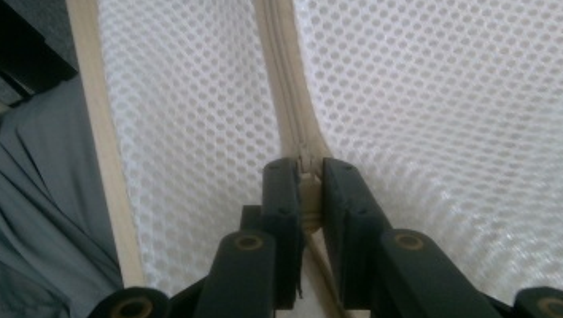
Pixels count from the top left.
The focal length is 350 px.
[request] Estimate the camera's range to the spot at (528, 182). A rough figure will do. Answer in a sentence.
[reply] From the lens, the spot at (528, 182) is about 9 centimetres away.
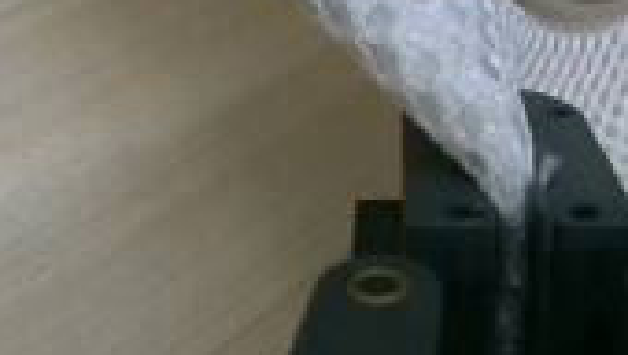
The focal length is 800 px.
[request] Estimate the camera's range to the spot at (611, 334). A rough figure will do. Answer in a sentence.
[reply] From the lens, the spot at (611, 334) is about 7 centimetres away.
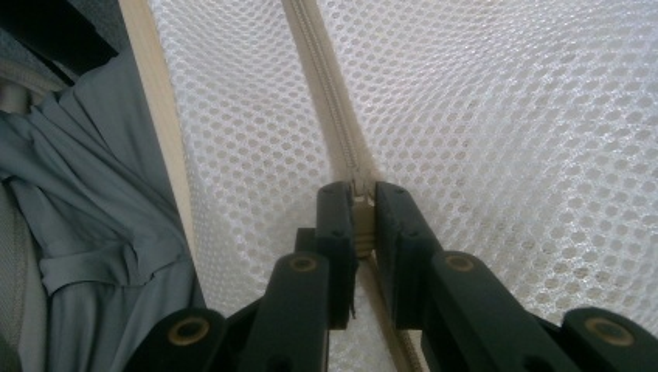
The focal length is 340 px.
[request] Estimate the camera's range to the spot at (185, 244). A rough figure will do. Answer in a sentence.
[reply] From the lens, the spot at (185, 244) is about 22 centimetres away.
